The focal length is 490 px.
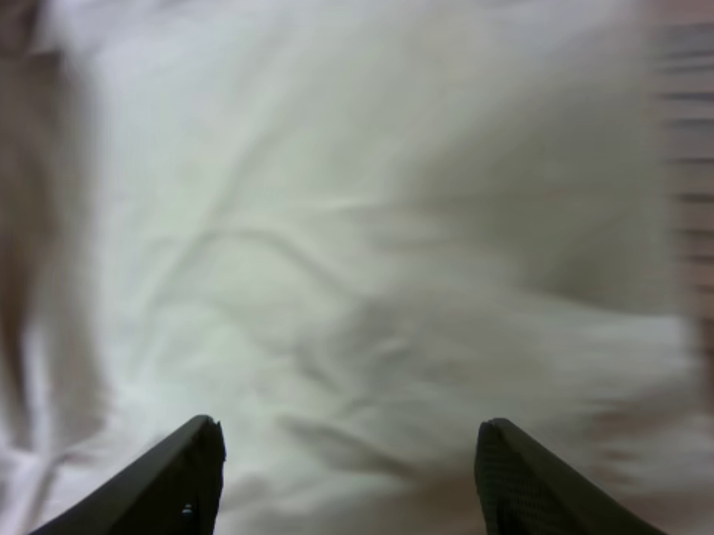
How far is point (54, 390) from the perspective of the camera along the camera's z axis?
0.748 feet

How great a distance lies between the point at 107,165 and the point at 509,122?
0.518 ft

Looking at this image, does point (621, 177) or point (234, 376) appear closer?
point (621, 177)

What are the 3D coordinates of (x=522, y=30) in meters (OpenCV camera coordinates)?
(0.047, -0.068, 0.139)

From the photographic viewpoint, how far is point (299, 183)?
171mm

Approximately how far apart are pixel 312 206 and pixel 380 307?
0.04 metres

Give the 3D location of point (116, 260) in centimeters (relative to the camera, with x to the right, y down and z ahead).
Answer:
(-10.2, -0.3, 20.4)

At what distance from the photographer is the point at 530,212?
14.6 cm

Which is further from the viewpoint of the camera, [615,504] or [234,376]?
[234,376]

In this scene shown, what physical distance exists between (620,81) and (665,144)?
0.02 m

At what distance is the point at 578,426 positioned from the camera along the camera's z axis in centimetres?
15.2

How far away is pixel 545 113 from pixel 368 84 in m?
0.06

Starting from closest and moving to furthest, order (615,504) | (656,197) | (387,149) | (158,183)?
(615,504) < (656,197) < (387,149) < (158,183)

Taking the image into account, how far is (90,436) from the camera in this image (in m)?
0.23

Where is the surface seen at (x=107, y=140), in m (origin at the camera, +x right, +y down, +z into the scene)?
(-0.103, -0.052, 0.197)

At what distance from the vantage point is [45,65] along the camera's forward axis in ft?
0.66

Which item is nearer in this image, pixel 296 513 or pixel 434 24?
pixel 434 24

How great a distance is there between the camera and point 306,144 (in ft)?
0.55

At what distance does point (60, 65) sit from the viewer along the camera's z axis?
19.8 cm

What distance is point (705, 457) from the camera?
5.54 inches

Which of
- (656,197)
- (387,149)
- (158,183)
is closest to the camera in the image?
(656,197)

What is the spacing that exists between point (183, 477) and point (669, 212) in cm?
13.6
